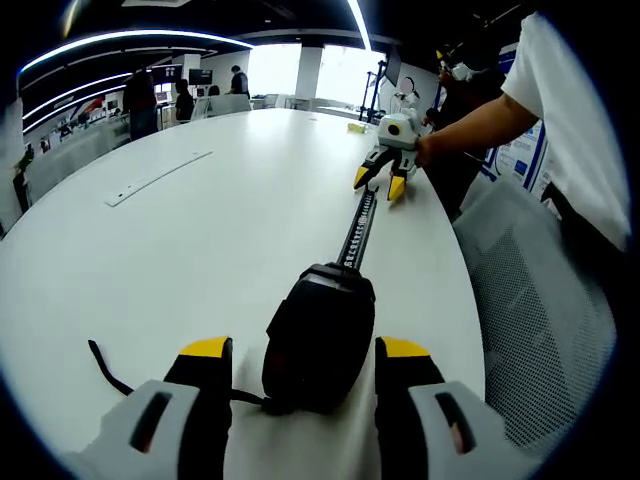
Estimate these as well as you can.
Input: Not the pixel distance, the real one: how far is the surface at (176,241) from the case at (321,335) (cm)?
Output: About 21.4 cm
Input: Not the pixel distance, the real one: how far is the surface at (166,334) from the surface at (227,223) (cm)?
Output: About 15.5 cm
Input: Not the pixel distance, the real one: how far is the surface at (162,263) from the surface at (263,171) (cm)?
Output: About 26.9 cm
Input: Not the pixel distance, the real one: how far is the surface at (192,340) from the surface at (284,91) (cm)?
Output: About 645.5 cm
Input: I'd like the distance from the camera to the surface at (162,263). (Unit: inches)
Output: About 7.2 in
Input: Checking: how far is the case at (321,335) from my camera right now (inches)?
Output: About 3.0 in
